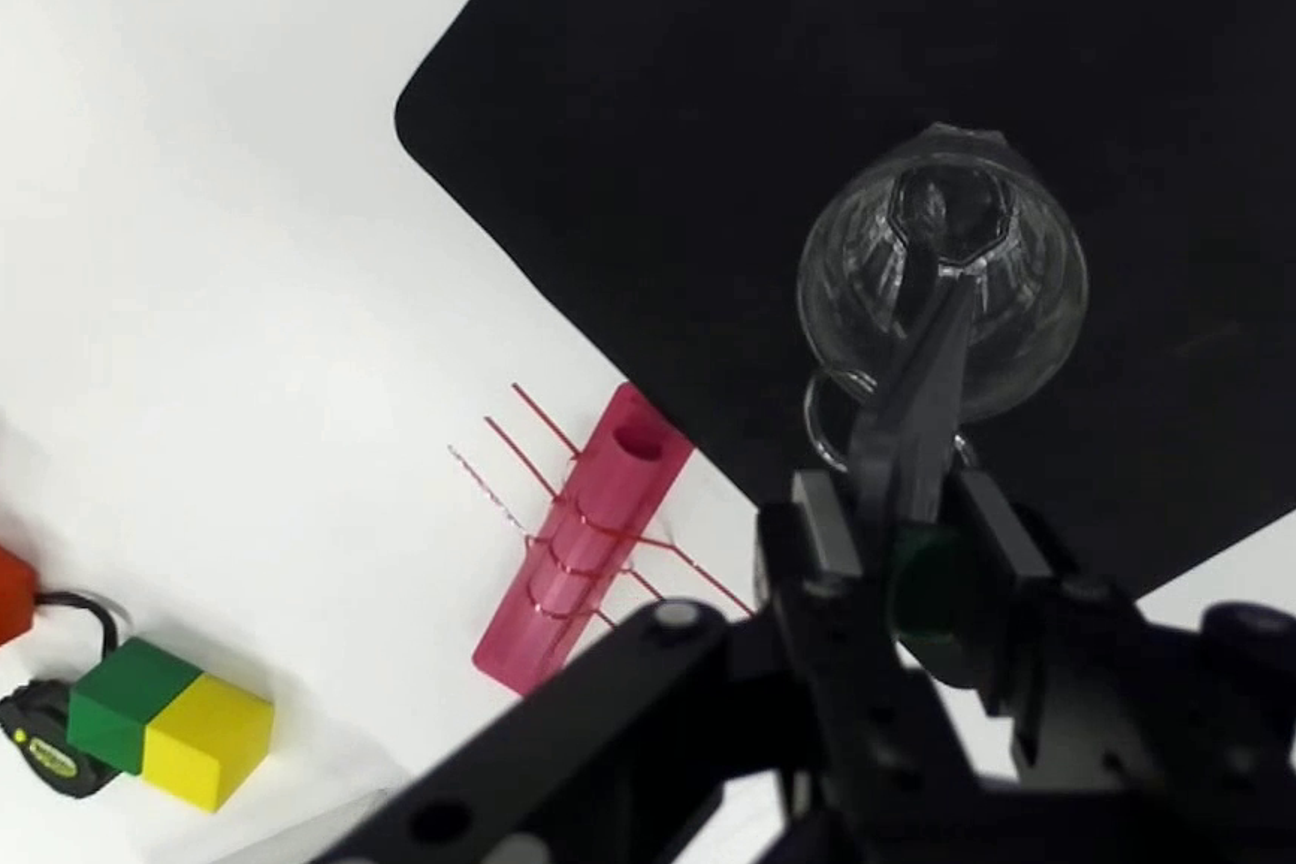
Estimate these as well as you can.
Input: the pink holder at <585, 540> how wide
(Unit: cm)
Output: 4.4 cm
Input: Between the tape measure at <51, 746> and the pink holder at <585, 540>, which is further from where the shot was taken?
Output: the tape measure
